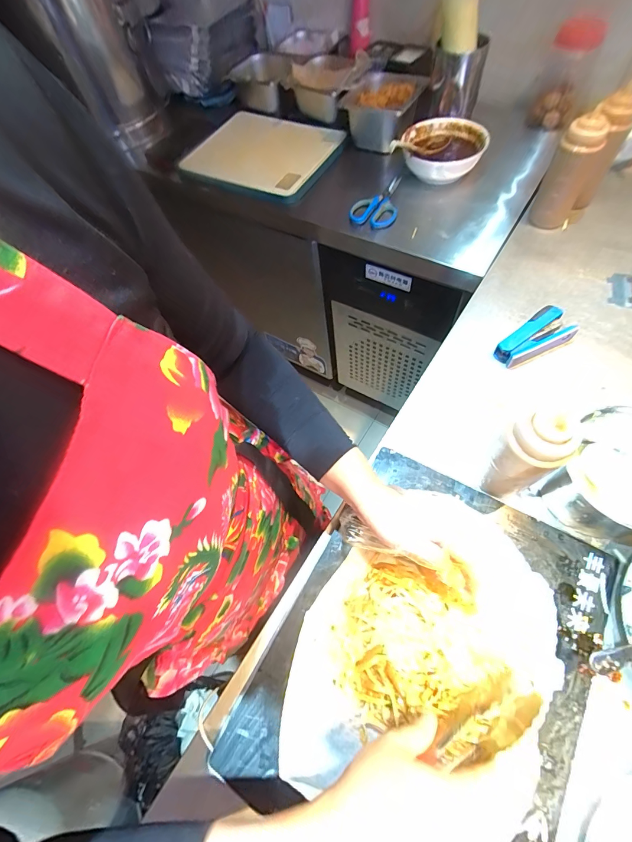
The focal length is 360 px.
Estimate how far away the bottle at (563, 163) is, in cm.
64.6
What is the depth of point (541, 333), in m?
0.543
